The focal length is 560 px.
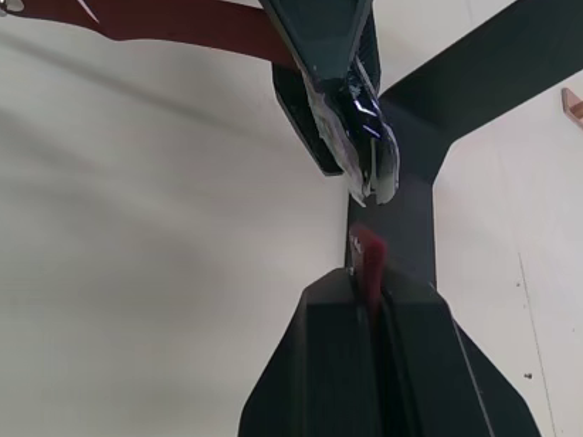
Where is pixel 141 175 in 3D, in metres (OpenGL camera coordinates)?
(-0.050, 0.014, -0.191)

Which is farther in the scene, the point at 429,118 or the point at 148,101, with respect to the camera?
the point at 429,118

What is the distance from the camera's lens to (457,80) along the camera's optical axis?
238mm

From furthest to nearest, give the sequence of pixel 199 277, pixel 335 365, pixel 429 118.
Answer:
pixel 429 118, pixel 199 277, pixel 335 365

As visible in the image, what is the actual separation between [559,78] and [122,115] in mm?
169

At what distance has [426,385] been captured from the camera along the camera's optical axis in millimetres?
63

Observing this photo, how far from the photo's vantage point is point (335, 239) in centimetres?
23.7

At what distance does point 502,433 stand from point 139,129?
0.165m

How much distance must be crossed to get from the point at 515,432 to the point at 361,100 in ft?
0.201

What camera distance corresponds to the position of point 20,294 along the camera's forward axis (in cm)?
15.5

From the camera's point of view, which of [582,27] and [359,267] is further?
[582,27]

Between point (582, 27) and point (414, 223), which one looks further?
point (414, 223)

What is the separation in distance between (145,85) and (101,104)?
0.066 feet

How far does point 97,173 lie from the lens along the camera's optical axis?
0.182 meters

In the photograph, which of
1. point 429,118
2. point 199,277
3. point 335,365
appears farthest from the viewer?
point 429,118

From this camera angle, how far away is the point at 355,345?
0.224 feet

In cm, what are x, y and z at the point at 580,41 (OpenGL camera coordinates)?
(10.7, 6.5, -20.6)

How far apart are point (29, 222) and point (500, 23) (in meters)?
0.177

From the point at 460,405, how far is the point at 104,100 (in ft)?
0.547

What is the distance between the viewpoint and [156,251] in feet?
0.605

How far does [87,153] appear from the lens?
0.598 ft

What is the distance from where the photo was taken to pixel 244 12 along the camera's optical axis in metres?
0.107

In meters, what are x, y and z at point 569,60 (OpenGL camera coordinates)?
(0.107, 0.061, -0.215)
